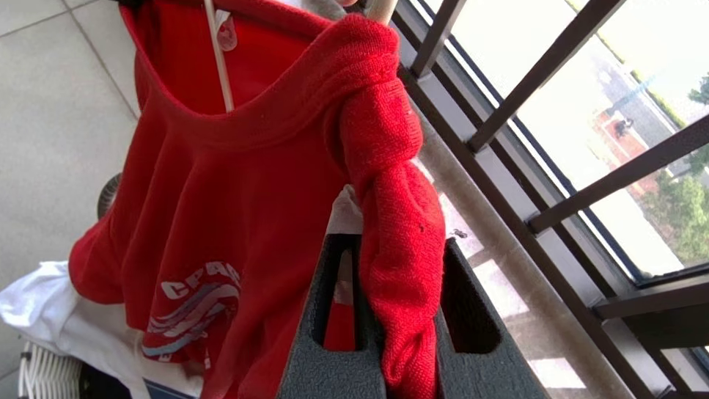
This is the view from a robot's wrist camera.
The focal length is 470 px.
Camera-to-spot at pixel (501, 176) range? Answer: Its depth is about 62.9 cm.
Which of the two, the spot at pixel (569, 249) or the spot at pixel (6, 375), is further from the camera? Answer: It's the spot at pixel (6, 375).
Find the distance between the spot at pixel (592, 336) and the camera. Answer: Looks like 59.2 cm.
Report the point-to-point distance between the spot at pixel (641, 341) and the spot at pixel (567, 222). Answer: 16.9 cm or so.
